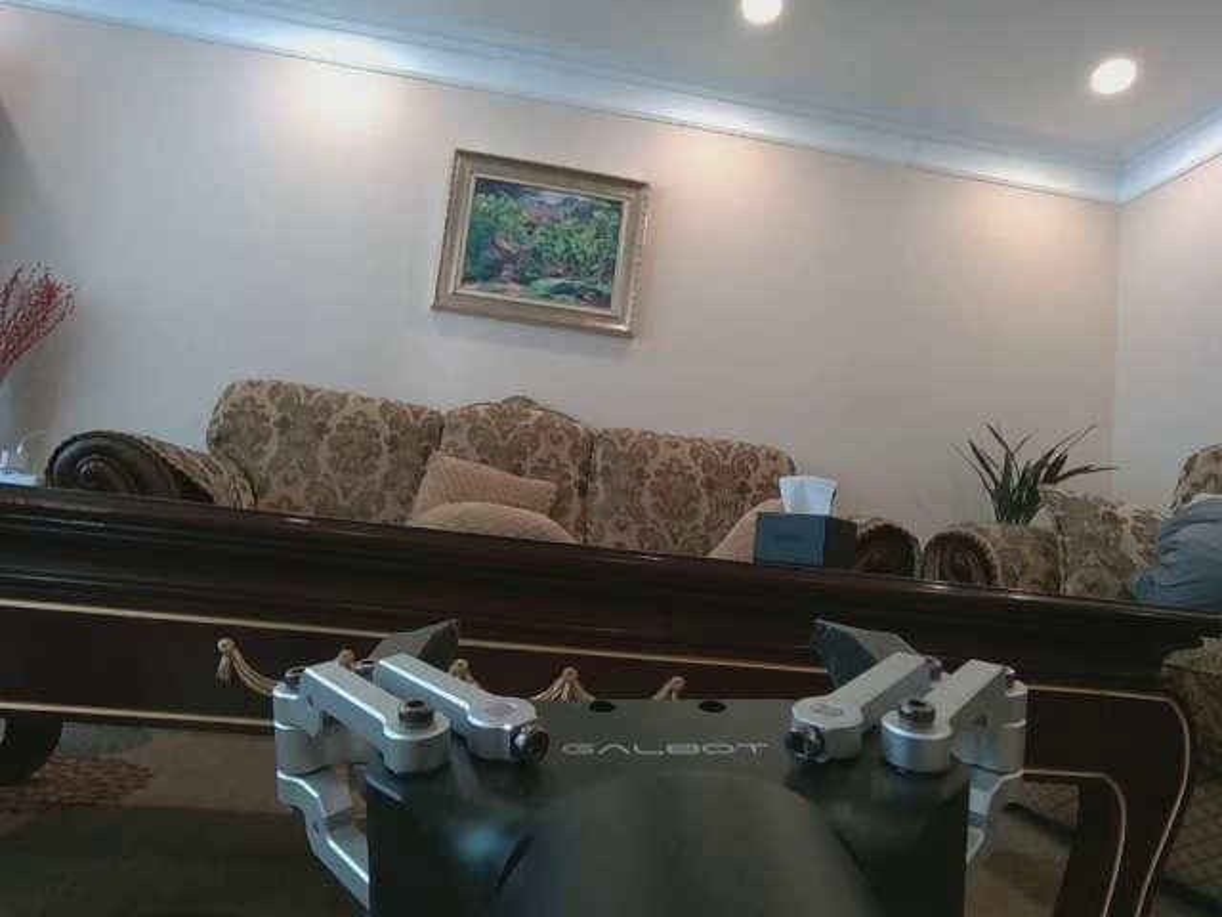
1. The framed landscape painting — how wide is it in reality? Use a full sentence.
The framed landscape painting is approximately 78 cm in width.
